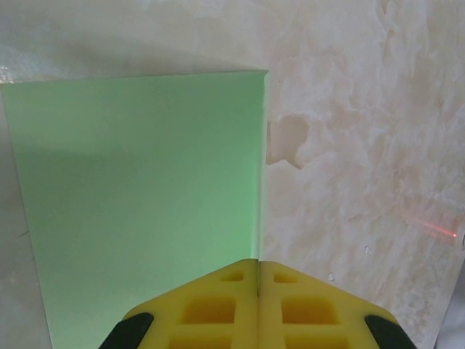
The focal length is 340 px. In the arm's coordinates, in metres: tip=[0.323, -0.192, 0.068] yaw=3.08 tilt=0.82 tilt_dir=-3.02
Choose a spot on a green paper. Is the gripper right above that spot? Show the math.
Green paper: at (141, 170)
Where the gripper would land: (158, 214)
Offset right in the image ≈ -0.004 m
Offset up in the image ≈ 0.019 m
Image right, in the arm's axes = (cos(yaw), sin(yaw)) = (cos(3.08), sin(3.08)) = (-0.998, 0.062)
Image up, in the arm's axes = (-sin(yaw), cos(yaw)) = (-0.062, -0.998)
Move = offset right × image right + offset up × image up = -0.004 × (-0.998, 0.062) + 0.019 × (-0.062, -0.998) = (0.003, -0.019) m
Target = tip + move = (0.323, -0.192) + (0.003, -0.019) = (0.326, -0.211) m
Distance to move = √(0.003² + (-0.019)²) = 0.019 m
Lined up (within 0.02 m)? 0.019 < 0.02, so yes
